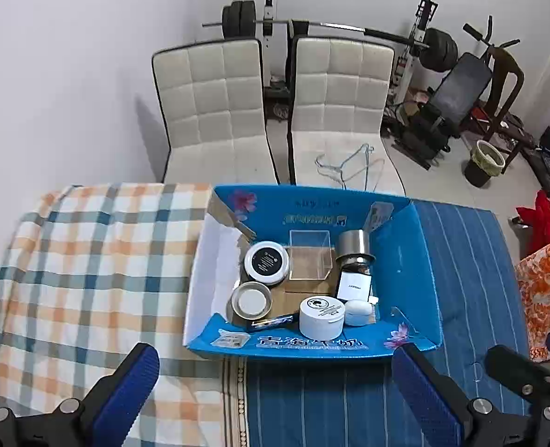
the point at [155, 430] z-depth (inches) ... 13
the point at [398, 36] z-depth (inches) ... 57
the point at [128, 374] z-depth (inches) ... 3
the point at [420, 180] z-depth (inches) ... 65
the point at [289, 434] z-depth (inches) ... 13
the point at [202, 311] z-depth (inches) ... 15
